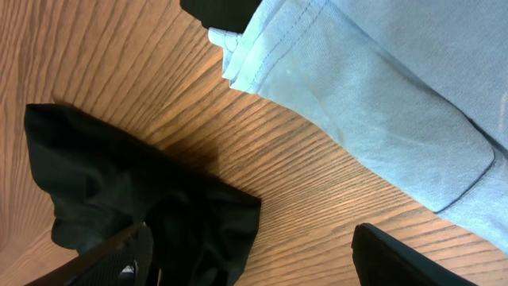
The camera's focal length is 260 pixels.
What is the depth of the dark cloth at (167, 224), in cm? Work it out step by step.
Physical size ~ 22.8 cm
Opposite edges: (30, 159), (245, 261)
Size in the image = sqrt((245 - 30)**2 + (261 - 159)**2) = 238 px
Distance from the camera = focal length * physical size / size in the image = 260 * 22.8 / 238 = 24.9 cm
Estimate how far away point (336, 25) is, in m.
0.116
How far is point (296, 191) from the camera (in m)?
0.208
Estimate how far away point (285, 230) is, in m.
0.237
